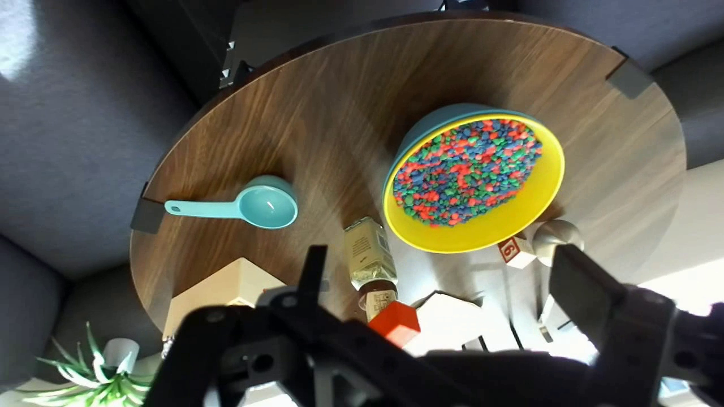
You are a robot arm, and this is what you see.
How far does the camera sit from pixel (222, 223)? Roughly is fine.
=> about 48 cm
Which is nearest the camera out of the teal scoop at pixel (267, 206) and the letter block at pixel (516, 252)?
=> the teal scoop
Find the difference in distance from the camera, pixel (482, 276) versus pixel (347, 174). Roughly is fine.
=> about 18 cm
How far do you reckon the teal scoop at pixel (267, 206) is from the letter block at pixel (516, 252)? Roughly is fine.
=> about 33 cm
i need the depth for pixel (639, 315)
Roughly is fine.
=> about 10 cm
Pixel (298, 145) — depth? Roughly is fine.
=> about 42 cm
